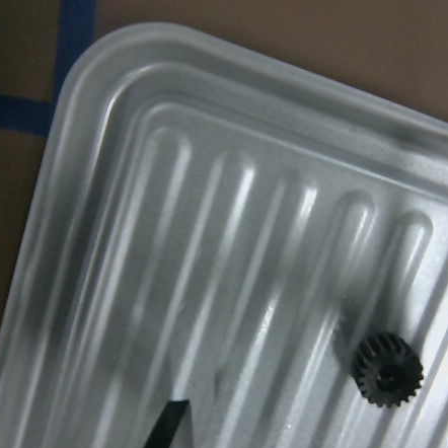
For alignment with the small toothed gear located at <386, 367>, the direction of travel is right.
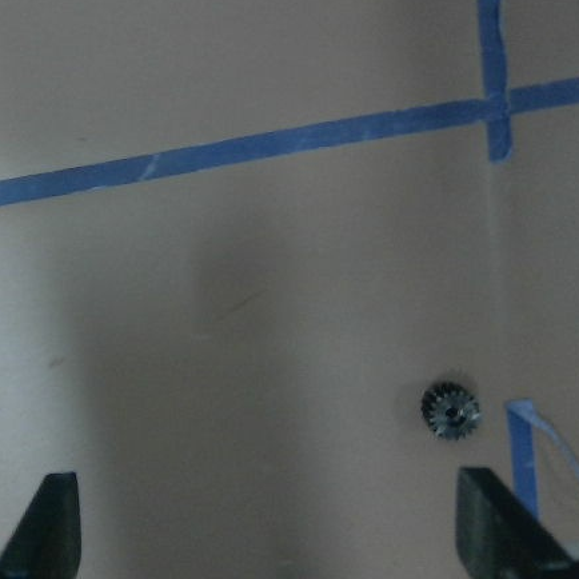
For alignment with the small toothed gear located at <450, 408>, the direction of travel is right.
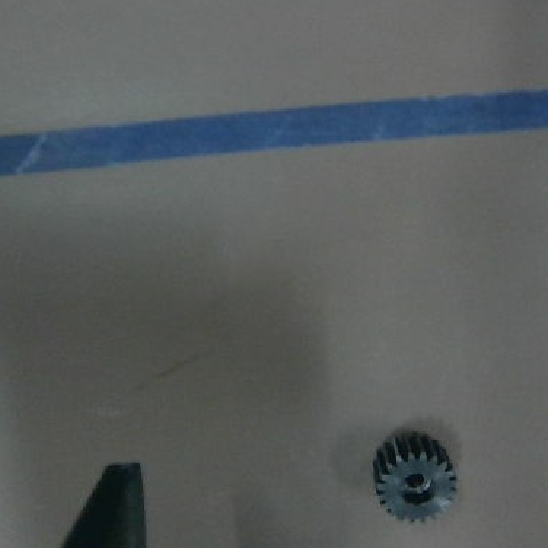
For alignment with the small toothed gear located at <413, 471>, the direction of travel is right.
